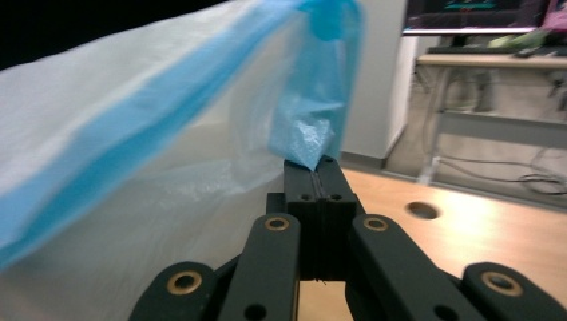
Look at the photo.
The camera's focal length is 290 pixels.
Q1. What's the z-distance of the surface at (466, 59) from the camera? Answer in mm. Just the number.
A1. 1287

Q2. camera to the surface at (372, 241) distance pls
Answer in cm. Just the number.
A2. 6.4

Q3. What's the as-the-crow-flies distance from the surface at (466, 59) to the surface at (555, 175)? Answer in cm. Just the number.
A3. 107.4

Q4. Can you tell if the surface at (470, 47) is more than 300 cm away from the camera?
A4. Nope.

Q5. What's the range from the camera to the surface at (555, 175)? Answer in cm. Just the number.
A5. 172.8

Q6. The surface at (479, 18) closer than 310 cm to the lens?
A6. Yep.

